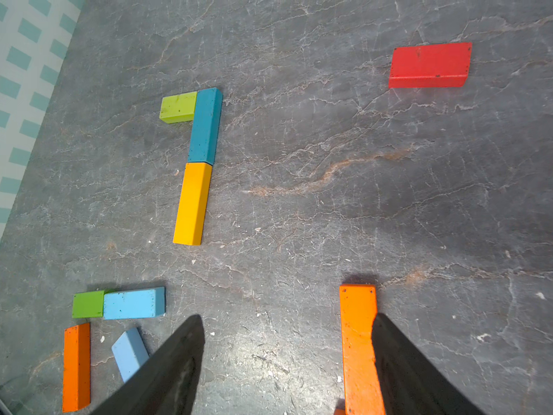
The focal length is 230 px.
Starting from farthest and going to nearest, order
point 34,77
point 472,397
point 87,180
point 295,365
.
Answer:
point 34,77, point 87,180, point 295,365, point 472,397

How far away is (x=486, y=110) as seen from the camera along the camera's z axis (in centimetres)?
18.3

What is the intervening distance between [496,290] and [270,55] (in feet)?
1.018

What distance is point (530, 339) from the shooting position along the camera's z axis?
154mm

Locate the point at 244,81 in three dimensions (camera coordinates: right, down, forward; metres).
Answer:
(-0.039, -0.148, 0.290)

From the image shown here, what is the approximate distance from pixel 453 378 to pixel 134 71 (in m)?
0.533

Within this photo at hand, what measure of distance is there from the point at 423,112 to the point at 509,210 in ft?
0.329

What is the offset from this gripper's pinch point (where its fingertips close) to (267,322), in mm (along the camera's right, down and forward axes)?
(-14, 57, 135)

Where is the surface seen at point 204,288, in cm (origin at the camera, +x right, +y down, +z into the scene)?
(-8.0, 8.4, 26.7)

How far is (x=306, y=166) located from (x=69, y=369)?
377 millimetres

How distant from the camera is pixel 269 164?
0.258m

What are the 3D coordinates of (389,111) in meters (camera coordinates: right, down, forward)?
(0.109, -0.086, 0.214)

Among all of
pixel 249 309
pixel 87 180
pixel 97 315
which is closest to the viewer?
pixel 249 309

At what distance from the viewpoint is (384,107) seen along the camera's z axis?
21.7 cm

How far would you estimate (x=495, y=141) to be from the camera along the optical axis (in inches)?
6.98

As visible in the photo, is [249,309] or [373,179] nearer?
[373,179]

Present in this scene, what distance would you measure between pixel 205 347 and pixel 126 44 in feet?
1.536

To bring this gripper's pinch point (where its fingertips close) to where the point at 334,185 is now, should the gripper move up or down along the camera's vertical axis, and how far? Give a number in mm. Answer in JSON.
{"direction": "up", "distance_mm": 68}

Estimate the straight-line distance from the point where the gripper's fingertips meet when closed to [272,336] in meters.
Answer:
0.147

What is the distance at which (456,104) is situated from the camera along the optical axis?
0.193 meters

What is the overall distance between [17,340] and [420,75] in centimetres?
64.4

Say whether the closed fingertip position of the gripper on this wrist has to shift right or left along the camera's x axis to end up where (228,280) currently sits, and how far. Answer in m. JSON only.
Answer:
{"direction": "left", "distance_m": 0.057}

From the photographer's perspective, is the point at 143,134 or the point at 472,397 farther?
the point at 143,134

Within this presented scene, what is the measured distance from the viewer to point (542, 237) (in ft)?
0.519

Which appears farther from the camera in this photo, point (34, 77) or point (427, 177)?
point (34, 77)

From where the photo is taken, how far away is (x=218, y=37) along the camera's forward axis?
12.65 inches

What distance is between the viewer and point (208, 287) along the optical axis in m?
0.265
